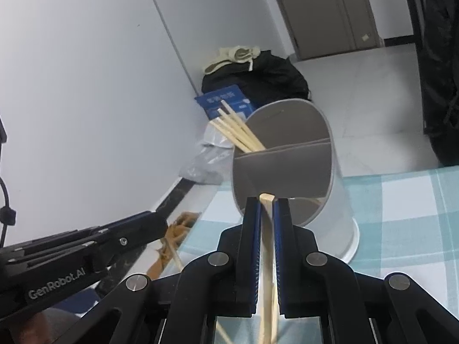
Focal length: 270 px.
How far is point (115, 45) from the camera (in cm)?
100.3
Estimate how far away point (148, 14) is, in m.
1.163
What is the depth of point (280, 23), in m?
2.464
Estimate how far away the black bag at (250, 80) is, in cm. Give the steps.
True size ~ 54.6 cm
Edges: (201, 89), (300, 72)
Apparent size = sqrt((300 - 201)**2 + (89 - 72)**2) = 100 px
Distance from the camera = focal length * true size / apparent size = 270 * 54.6 / 100 = 147.4 cm
